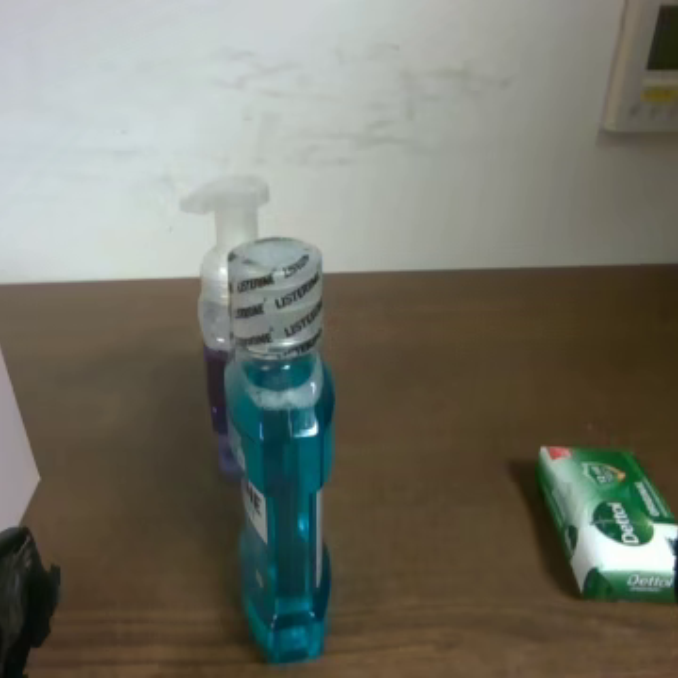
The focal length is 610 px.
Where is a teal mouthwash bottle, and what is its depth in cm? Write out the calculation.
Position in the image: (277, 375)
Edges: (234, 453), (332, 445)
Apparent span = sqrt((332 - 234)^2 + (453 - 445)^2) = 98 px
Physical span: about 3.4 cm
Distance from the camera = focal length * physical span / apparent span = 610 * 3.4 / 98 = 21.2 cm
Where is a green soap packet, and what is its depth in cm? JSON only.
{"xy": [616, 526], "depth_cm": 28.9}
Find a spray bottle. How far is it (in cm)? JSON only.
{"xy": [232, 196], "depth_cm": 55.6}
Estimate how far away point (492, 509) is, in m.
0.341
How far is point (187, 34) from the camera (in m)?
0.523
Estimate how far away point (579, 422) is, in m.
0.415
